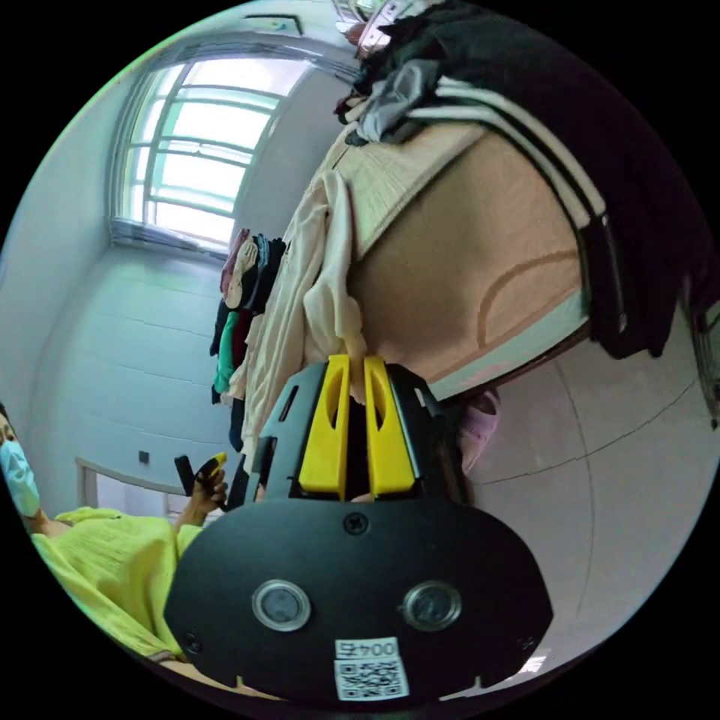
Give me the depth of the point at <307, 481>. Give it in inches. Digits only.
2.4

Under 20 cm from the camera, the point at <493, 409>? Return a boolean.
False

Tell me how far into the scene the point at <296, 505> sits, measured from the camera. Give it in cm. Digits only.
4.8

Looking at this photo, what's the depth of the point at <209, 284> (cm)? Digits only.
218.1

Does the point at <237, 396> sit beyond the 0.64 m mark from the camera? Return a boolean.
True

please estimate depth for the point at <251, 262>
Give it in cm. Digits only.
91.5

